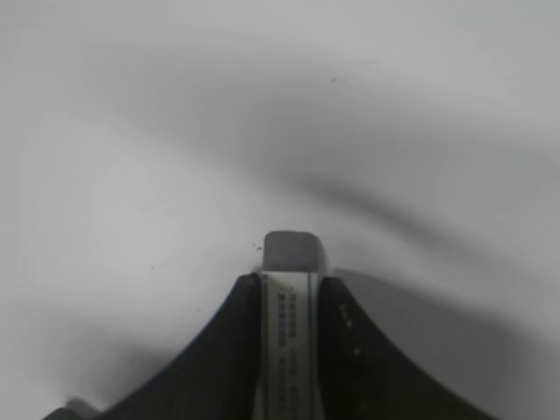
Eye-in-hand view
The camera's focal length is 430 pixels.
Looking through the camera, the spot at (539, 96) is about 13 centimetres away.
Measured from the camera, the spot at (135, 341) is 13 centimetres away.
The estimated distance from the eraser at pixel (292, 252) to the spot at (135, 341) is 6 centimetres.
